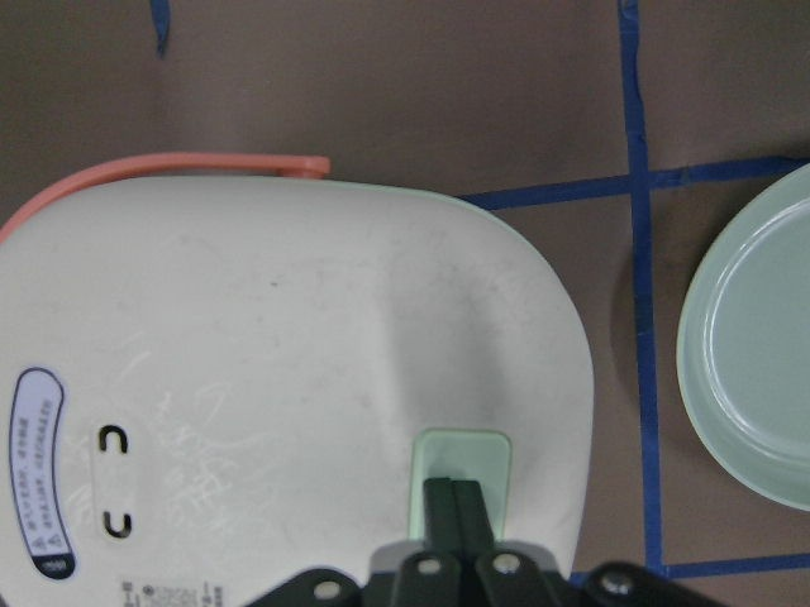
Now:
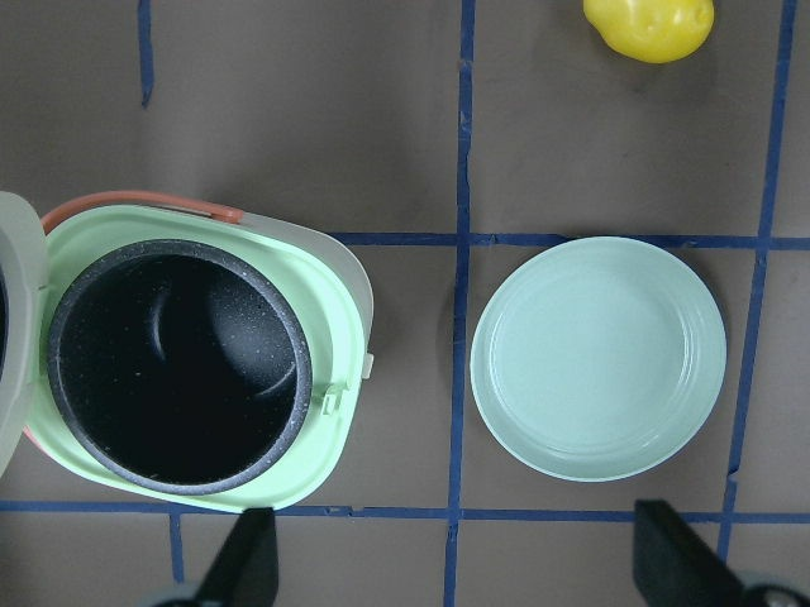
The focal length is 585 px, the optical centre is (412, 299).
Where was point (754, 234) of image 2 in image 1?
out of view
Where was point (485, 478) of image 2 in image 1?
[697, 520]
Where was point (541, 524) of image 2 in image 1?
[781, 574]
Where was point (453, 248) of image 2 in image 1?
[626, 197]
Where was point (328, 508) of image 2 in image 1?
hidden
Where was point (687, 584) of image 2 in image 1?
on the gripper
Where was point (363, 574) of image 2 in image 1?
out of view
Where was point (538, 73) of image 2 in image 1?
out of view
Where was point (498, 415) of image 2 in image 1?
[718, 432]
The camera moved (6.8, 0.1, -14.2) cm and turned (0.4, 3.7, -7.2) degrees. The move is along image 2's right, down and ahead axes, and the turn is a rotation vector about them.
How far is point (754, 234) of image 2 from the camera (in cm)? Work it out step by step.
In image 1: out of view, so can't triangulate
Depth by eye ≈ 46.2 cm
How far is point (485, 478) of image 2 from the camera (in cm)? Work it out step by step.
In image 1: (697, 520)
Lens distortion: small
Corrected for the turn = (697, 520) rotated by (-0.4, -3.7, 7.2) degrees = (623, 549)
Disparity in x = 623 - 485 = 138 px
Pixels from centre = 623 - 412 = 211 px
Depth = (focal length * move right - pixels from centre * move ahead) / disparity = (585 * 6.8 - 211 * (-14.2)) / 138 = (3978 - (-2996.2)) / 138 = 6974.2 / 138 = 50.5 cm
